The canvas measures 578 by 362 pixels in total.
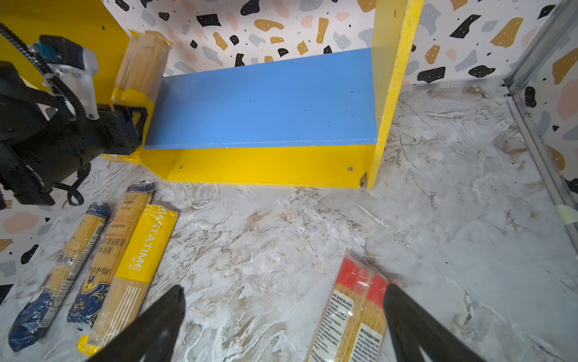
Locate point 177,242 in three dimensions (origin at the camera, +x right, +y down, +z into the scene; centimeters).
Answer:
(-23.5, 13.0, 44.4)

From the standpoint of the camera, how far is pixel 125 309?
0.375m

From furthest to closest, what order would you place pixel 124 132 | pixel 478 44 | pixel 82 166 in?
pixel 478 44, pixel 124 132, pixel 82 166

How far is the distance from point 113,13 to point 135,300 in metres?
0.611

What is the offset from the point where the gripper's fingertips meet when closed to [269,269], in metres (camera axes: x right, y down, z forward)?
(-0.027, 0.104, 0.278)

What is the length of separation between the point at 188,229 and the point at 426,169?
505 mm

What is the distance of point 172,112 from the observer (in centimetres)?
42.4

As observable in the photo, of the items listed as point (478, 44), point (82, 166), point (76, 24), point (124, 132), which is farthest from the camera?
point (478, 44)

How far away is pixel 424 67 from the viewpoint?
47.6 centimetres

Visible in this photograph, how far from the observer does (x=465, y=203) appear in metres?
0.345

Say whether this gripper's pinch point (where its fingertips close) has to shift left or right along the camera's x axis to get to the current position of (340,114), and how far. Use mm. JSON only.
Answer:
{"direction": "right", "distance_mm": 87}

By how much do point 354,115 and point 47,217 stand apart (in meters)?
0.896

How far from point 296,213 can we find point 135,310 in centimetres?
34.9

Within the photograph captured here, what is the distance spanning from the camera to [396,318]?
0.084m

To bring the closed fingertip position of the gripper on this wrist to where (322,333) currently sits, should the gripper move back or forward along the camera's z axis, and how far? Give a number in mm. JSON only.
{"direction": "forward", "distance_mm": 197}

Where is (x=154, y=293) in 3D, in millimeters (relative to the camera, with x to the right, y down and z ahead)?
(-259, 214, 403)

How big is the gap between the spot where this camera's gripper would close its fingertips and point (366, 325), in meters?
0.253

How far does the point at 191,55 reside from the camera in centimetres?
55.1

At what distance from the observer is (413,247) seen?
1.093 ft

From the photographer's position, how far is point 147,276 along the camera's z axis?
15.92 inches

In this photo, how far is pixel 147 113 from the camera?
1.278 feet

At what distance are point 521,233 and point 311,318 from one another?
344 millimetres

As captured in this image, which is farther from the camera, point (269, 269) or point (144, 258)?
point (144, 258)

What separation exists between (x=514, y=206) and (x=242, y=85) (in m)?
0.511

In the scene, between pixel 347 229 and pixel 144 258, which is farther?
pixel 144 258

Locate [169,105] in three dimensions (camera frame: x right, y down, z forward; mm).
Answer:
(-251, -149, 440)

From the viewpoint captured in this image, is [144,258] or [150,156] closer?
[144,258]
